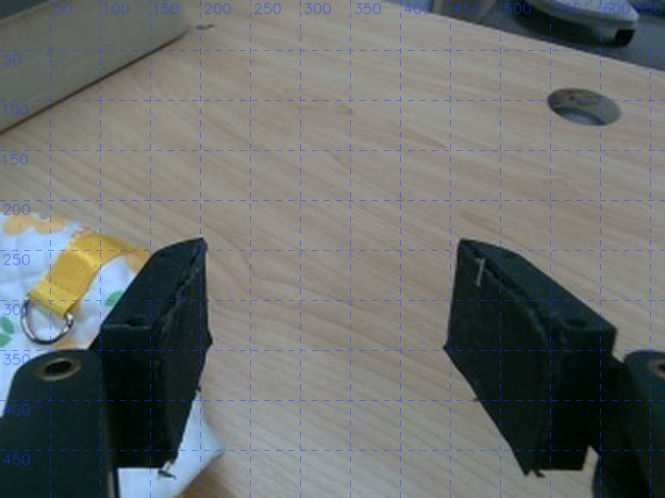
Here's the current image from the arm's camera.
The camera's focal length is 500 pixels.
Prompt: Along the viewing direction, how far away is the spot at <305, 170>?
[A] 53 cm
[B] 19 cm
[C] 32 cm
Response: C

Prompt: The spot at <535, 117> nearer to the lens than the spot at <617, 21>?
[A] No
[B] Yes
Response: B

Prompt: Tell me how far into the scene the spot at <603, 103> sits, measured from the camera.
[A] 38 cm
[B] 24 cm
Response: A

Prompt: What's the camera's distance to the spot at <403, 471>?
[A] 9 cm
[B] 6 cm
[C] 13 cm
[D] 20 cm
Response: D

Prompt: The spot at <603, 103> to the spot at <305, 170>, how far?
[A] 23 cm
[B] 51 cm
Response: A

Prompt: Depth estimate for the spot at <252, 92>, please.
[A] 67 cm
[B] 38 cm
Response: B

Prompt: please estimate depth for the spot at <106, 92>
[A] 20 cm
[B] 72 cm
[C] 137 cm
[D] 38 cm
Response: D

